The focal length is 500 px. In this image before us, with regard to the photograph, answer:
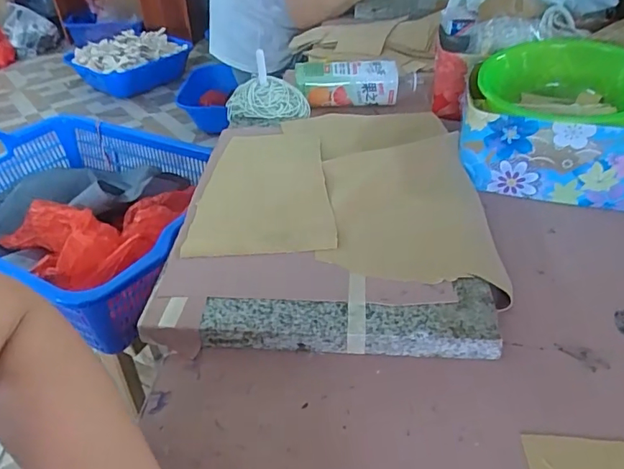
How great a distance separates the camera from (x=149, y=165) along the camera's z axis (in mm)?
994

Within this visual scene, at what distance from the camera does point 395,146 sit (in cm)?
59.7

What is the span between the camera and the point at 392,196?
53.2cm

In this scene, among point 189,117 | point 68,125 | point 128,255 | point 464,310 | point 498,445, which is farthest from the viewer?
point 189,117

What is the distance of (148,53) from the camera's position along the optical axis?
8.526 ft

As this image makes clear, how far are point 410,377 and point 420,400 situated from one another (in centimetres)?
2.2

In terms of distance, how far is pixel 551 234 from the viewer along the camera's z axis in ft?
1.754

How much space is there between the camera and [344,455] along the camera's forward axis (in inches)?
13.75

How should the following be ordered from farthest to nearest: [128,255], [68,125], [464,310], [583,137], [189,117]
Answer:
1. [189,117]
2. [68,125]
3. [128,255]
4. [583,137]
5. [464,310]

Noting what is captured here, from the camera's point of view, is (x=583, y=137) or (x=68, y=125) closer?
(x=583, y=137)

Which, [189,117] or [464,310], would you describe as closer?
[464,310]

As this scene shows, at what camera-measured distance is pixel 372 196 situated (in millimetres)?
530

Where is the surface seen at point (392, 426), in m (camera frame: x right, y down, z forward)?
(0.059, 0.141, 0.366)

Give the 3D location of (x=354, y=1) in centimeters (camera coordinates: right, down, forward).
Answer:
(10.2, -55.8, 118.9)

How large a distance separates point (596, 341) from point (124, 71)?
261.8 centimetres

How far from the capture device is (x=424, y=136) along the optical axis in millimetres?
616

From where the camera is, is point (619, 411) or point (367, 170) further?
point (367, 170)

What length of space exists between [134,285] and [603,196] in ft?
1.914

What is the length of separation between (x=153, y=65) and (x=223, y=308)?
101.13 inches

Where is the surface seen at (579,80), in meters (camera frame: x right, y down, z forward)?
(0.330, -0.189, 0.613)

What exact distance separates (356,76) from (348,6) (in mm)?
557

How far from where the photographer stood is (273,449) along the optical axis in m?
0.355

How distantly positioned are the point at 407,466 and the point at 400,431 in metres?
0.025
